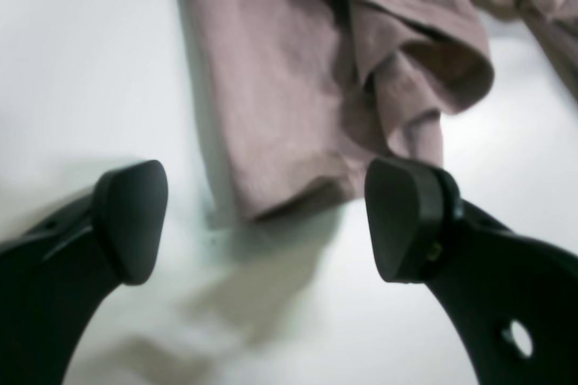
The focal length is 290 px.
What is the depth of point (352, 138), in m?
0.134
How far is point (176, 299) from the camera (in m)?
0.120
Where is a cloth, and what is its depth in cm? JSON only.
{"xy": [339, 74], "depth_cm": 13.5}
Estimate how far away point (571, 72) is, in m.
0.163
